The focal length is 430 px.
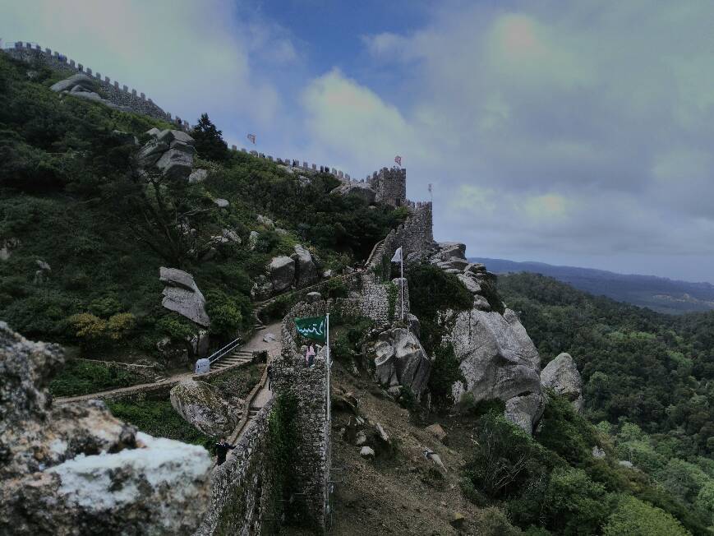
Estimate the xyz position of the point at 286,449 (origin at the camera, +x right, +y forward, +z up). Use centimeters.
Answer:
(-187, 1145, -481)

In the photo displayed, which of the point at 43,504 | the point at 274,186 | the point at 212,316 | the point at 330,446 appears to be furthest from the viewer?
the point at 274,186

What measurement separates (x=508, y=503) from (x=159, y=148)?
34.6 metres

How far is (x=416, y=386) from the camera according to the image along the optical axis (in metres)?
22.2

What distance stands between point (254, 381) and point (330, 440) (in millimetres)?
4777

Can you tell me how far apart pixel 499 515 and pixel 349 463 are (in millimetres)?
5622

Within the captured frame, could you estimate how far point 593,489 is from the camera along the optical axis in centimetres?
1855

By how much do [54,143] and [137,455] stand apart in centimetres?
3299

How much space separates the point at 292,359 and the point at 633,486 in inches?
812

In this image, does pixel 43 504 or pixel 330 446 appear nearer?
pixel 43 504

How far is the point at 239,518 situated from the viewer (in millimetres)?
8580

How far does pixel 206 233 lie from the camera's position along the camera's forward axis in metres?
28.0

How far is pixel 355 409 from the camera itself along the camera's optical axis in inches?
634

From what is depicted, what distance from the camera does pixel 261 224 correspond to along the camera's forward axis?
33039 mm

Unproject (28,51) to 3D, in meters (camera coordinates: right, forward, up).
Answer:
(-39.03, 51.32, 25.71)

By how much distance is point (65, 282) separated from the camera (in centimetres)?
1901

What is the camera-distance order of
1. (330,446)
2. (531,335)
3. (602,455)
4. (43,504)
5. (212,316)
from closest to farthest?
(43,504) → (330,446) → (212,316) → (602,455) → (531,335)

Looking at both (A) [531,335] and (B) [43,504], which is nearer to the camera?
(B) [43,504]

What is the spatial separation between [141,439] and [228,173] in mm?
38598

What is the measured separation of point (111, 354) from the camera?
17009 mm

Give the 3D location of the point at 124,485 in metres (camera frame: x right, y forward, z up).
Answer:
(-1.30, 2.42, -1.22)

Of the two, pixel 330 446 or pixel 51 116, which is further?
pixel 51 116

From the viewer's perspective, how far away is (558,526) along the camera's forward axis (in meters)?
18.0
